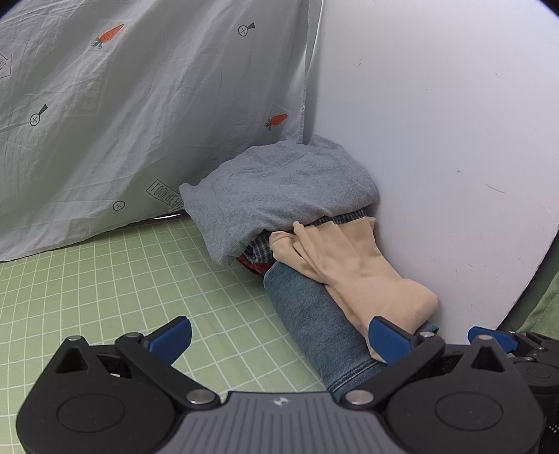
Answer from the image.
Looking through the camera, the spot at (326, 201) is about 441 mm away.
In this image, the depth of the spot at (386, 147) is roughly 471 mm.
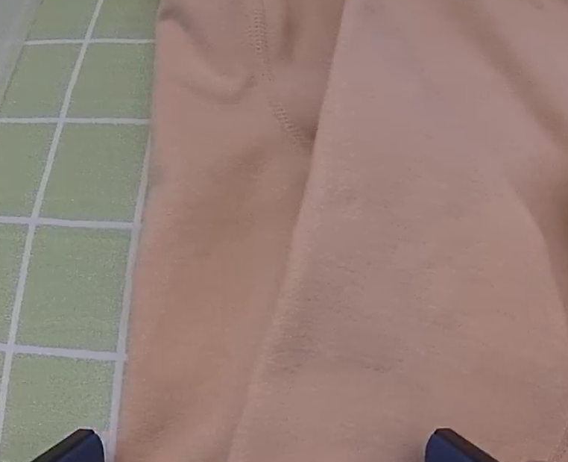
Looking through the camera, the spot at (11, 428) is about 150 mm away.
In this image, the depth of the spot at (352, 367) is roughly 149 mm.
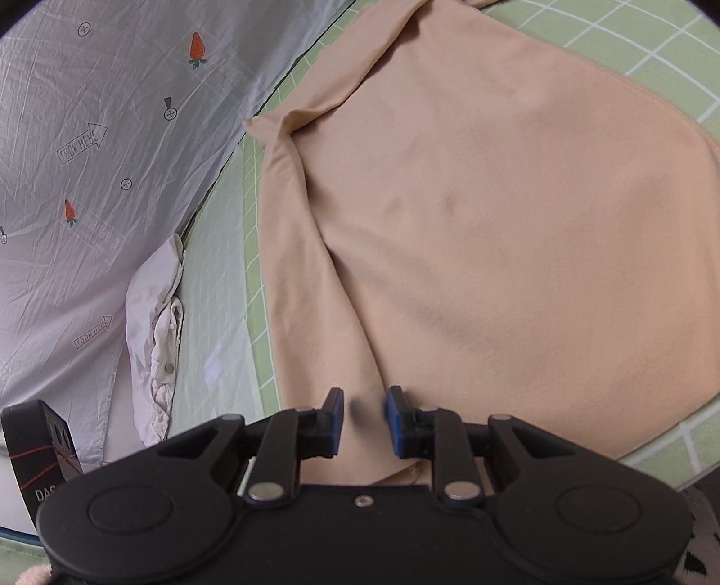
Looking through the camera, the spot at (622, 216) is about 101 mm away.
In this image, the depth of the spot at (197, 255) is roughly 546 mm.
